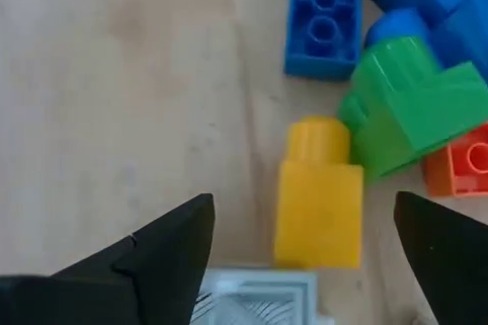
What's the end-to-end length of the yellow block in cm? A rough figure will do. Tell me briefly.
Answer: It's about 6 centimeters long.
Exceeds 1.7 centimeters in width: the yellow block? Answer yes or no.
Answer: yes
